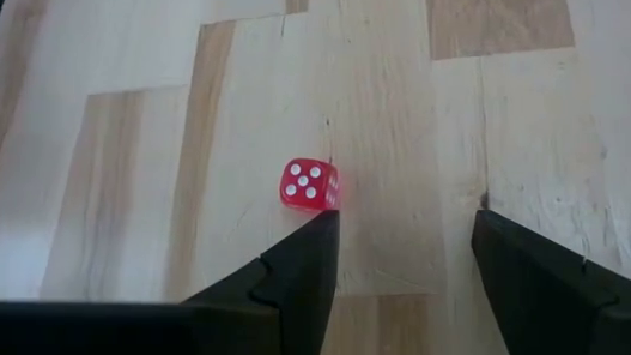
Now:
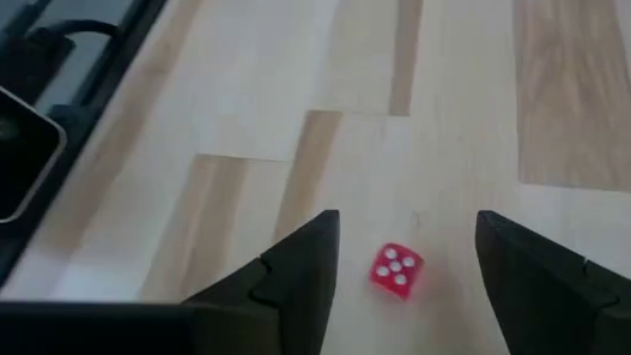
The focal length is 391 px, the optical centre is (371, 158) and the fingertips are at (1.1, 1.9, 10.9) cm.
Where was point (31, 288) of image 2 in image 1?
out of view
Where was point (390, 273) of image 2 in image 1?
[299, 189]
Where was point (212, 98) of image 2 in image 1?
[96, 31]
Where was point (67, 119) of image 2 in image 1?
out of view
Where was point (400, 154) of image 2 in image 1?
[302, 53]
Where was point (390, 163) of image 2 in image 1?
[292, 66]
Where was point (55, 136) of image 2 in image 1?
out of view
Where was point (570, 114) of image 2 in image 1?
out of view
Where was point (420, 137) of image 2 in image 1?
[322, 30]
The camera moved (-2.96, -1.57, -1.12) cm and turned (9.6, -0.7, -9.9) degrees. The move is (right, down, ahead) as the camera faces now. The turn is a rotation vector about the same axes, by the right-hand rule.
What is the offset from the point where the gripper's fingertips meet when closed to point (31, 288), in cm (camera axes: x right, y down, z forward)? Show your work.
In image 1: out of view, so can't triangulate
Depth ≈ 14.5 cm
Right of the camera ≈ -12.8 cm
Down from the camera ≈ 4.8 cm
From the fingertips = (right, down, depth) - fingertips = (-12.8, 4.8, 14.5) - (1.1, 1.9, 10.9) = (-13.9, 2.9, 3.6) cm
Would closing now pinch that exact spot? no
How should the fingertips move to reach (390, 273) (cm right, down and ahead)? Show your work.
In image 1: (299, 189)
Lens distortion: small
With the camera's turn undone = (299, 189) rotated by (-9.6, 0.7, 9.9) degrees = (292, 243)
Parallax in x = 292 - 390 = -98 px
Pixels from centre = 292 - 371 = -79 px
Depth = (focal length × move right - pixels from centre × move ahead) / parallax = (391 × (-2.96) - (-79) × (-1.12)) / (-98) = (-1157.36 - 88.48) / (-98) = -1245.84 / (-98) = 12.7 cm
Right of the camera = (x - centre x) × depth / focal length = (390 - 371) × 12.7 / 391 = 0.6 cm
Down from the camera = (y - centre y) × depth / focal length = (273 - 158) × 12.7 / 391 = 3.7 cm
From the fingertips = (right, down, depth) - fingertips = (0.6, 3.7, 12.7) - (1.1, 1.9, 10.9) = (-0.5, 1.8, 1.8) cm
Would closing now pinch that exact spot? no
